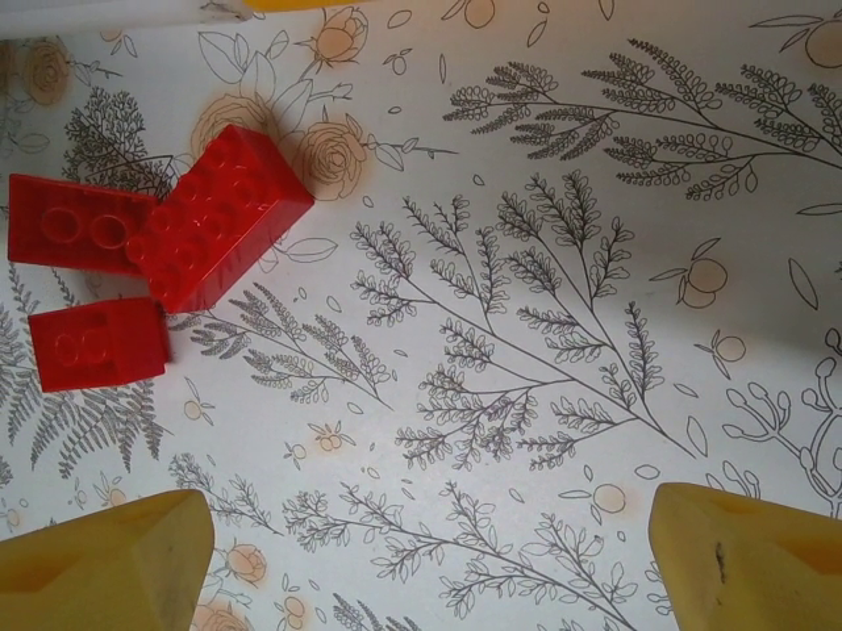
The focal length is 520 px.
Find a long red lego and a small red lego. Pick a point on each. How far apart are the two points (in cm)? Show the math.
Long red lego: at (66, 224), depth ~ 18.9 cm
Small red lego: at (112, 342), depth ~ 19.3 cm
Difference in the image plane ~ 4.7 cm
Depth difference = 19.3 - 18.9 = 0.4 cm
Total distance = sqrt(difference in the image plane**2 + depth difference**2) = sqrt(4.7**2 + 0.4**2) = 4.7 cm
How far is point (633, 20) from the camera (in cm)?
13.5
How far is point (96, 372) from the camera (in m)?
0.196
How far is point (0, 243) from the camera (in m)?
0.240
